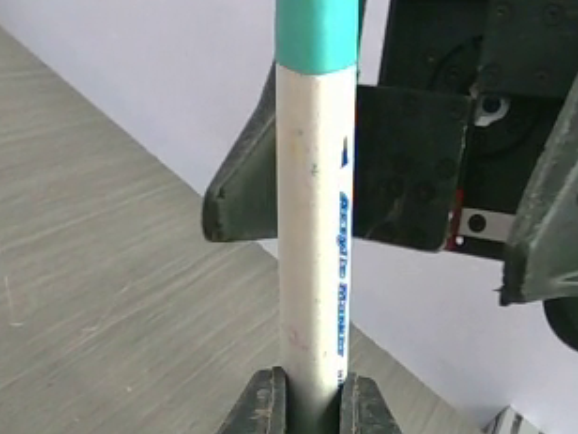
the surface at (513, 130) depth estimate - 231 mm.
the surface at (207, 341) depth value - 553 mm.
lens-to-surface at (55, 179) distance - 616 mm.
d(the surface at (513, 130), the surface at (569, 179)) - 78 mm.
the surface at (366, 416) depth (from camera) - 114 mm.
